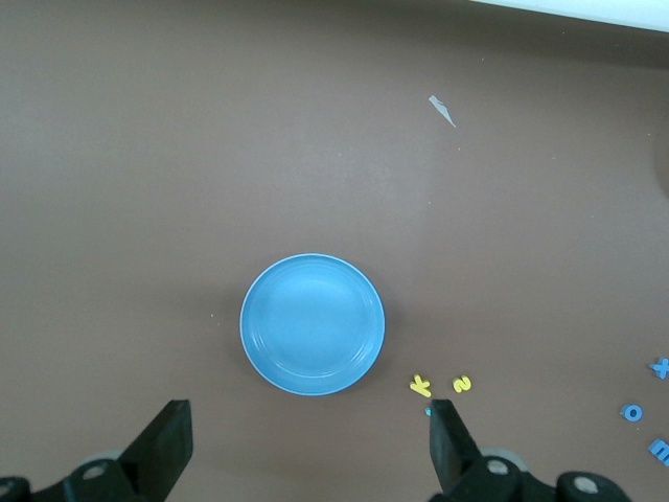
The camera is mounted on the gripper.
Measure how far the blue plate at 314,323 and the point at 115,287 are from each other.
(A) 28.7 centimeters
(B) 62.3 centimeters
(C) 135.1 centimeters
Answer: A
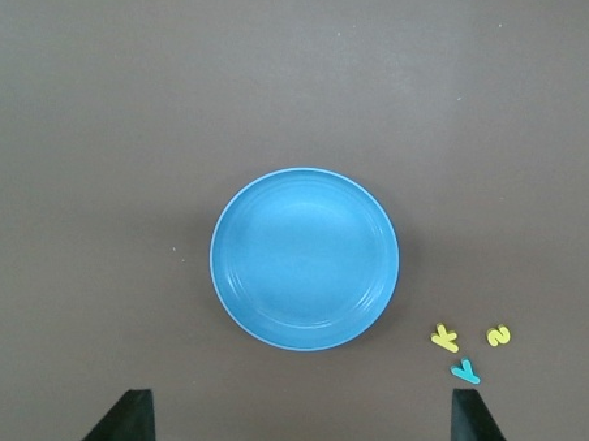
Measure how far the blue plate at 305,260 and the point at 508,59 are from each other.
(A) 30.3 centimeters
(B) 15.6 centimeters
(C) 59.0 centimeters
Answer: A
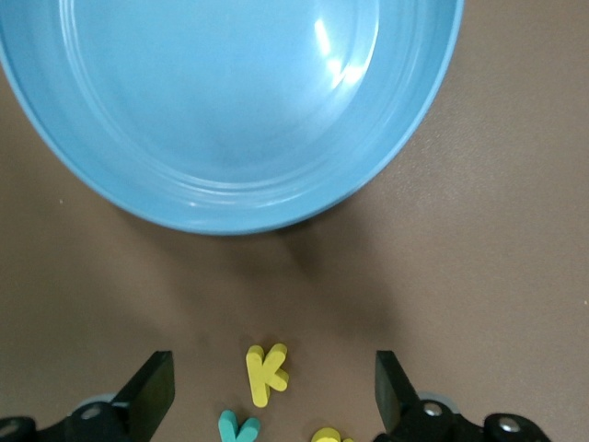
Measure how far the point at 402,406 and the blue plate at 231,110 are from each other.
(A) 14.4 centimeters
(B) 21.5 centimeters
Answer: A
